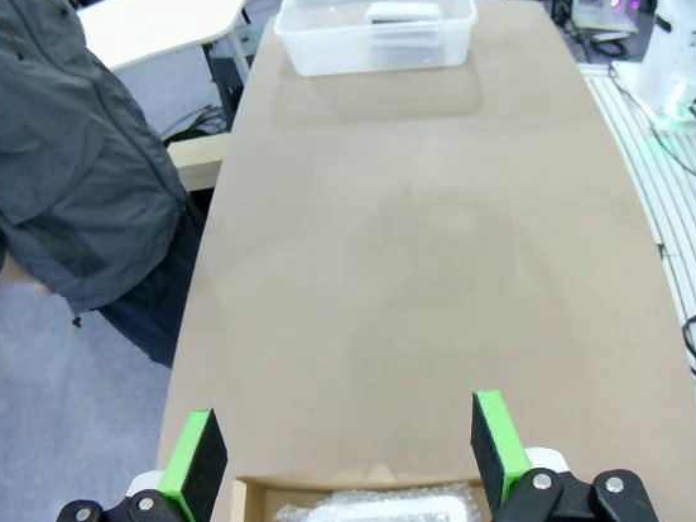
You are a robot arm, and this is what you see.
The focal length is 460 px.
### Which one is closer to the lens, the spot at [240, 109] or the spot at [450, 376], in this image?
the spot at [450, 376]

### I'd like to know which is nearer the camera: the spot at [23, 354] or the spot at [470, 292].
the spot at [470, 292]

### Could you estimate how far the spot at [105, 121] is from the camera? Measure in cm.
approx. 57.6 centimetres

